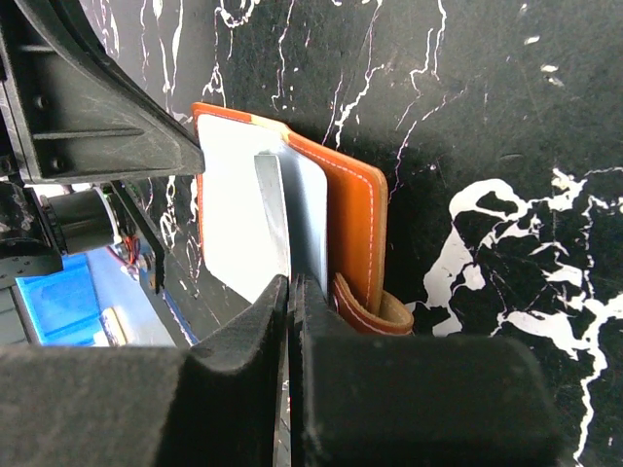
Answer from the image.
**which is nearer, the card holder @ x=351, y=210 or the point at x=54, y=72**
The card holder @ x=351, y=210

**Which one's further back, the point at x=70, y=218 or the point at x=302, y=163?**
The point at x=70, y=218

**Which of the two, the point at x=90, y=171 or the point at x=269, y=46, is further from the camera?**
The point at x=90, y=171

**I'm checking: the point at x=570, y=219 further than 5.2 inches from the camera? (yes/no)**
No

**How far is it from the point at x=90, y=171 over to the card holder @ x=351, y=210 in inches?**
5.8 inches

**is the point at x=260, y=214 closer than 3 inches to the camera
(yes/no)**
No

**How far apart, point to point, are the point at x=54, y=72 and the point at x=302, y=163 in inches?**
5.2 inches

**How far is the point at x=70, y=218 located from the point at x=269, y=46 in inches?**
11.9 inches

